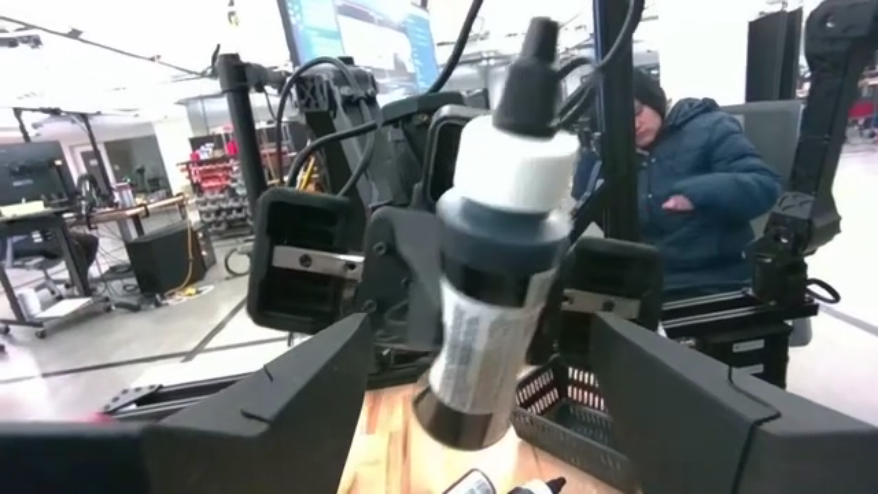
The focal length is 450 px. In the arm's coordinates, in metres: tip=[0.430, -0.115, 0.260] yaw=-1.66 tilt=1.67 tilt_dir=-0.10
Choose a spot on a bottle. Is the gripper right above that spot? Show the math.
Bottle: at (487, 261)
Spot straight below the gripper: (484, 328)
Error right in the image ≈ 0.002 m
Error up in the image ≈ -0.005 m (measured in the arm's xy plane; from this camera angle, the point appears above the landing spot)
Image right, in the arm's axes = (cos(yaw), sin(yaw)) = (cos(-1.66), sin(-1.66)) = (-0.089, -0.996)
Image up, in the arm's axes = (-sin(yaw), cos(yaw)) = (0.996, -0.089)
Move = error right × image right + error up × image up = 0.002 × (-0.089, -0.996) + (-0.005) × (0.996, -0.089) = (-0.005, -0.002) m
Target = tip + move = (0.430, -0.115) + (-0.005, -0.002) = (0.425, -0.117) m
Distance to move = √((-0.005)² + (-0.002)²) = 0.005 m
Lined up (within 0.02 m)? 0.005 < 0.02, so yes
